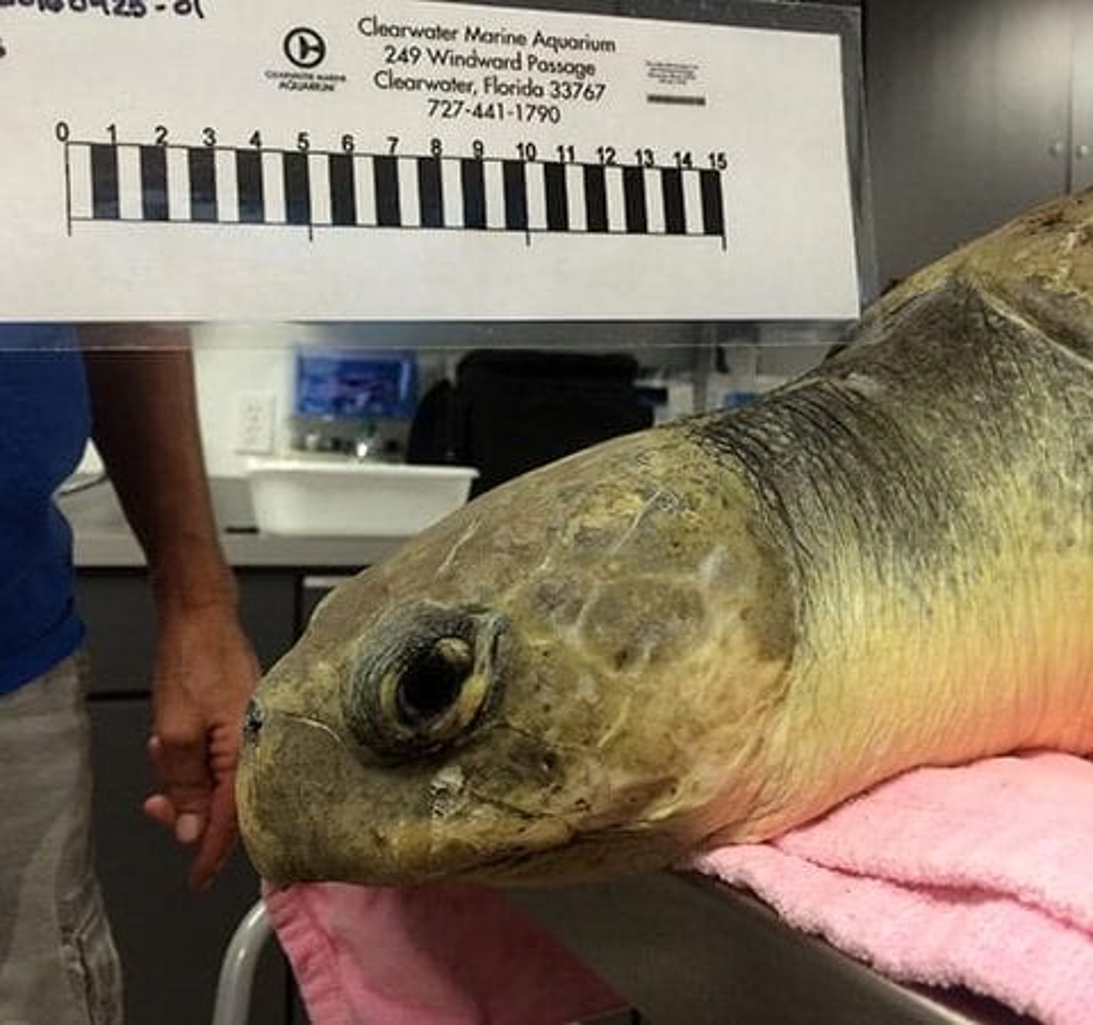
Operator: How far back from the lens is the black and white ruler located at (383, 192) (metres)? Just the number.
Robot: 0.533
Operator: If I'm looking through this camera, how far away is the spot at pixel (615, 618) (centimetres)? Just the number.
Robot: 46.7
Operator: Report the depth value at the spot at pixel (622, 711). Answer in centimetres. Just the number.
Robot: 46.5
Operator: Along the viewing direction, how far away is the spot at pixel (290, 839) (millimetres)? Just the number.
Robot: 468
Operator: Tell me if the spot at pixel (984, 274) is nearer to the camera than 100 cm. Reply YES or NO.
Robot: YES.
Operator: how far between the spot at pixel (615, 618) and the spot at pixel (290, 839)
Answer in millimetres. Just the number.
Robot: 79
